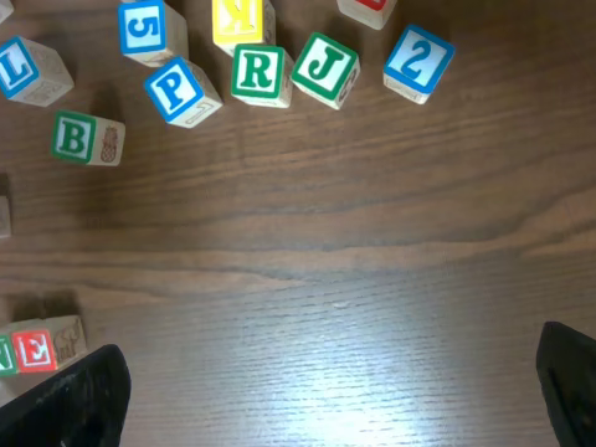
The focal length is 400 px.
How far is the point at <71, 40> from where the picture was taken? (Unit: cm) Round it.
29
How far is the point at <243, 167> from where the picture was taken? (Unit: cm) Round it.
27
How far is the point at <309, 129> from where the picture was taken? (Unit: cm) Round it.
26
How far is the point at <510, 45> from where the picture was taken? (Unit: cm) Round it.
23
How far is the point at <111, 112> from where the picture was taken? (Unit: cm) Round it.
29
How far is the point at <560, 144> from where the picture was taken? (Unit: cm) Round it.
23
